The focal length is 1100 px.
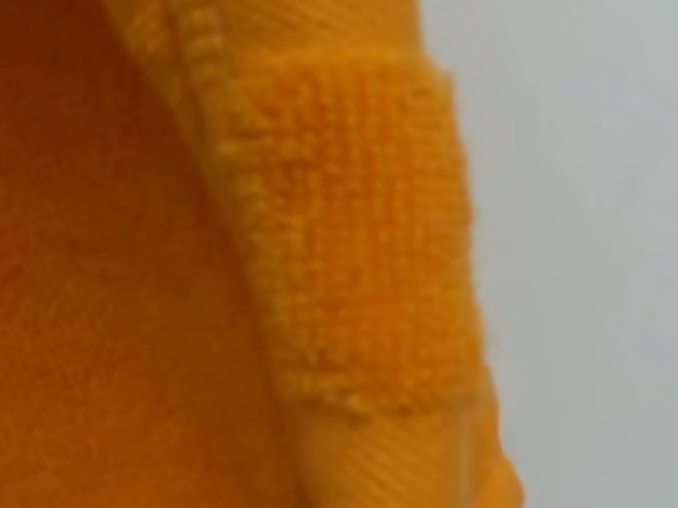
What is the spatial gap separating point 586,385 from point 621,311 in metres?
0.022

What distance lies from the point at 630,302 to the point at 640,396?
0.089 ft

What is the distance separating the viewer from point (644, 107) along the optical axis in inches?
10.93

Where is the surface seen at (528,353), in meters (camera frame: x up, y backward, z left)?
(-0.025, -0.272, -0.047)

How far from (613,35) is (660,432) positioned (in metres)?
0.111

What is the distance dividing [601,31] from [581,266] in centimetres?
5.8

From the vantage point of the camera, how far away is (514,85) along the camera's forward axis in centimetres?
25.9

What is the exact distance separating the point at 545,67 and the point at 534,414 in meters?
0.086

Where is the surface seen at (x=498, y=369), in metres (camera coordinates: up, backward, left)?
(-0.028, -0.267, -0.039)

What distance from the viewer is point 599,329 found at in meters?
0.285

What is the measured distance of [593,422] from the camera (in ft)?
0.944

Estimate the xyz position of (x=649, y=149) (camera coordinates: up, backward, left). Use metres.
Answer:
(0.027, -0.281, -0.079)

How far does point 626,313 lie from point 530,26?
3.23 inches

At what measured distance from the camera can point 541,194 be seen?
26.8cm

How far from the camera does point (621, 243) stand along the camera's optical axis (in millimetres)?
284

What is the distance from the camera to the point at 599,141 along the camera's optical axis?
274 mm

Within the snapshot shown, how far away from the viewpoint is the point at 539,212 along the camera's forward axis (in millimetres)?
268

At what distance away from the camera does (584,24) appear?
0.264 m
